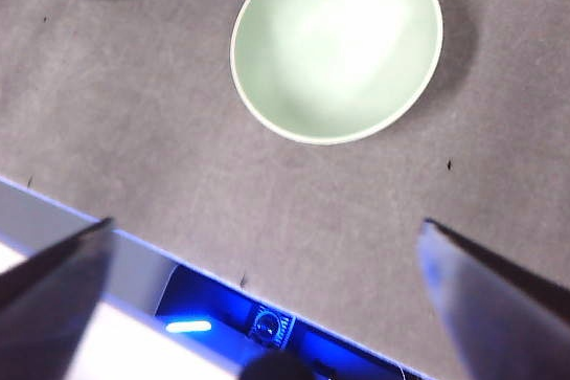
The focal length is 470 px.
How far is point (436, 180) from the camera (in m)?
0.31
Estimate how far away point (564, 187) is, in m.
0.29
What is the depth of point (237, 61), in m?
0.33
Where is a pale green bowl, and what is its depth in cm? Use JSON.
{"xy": [337, 40], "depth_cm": 35.8}
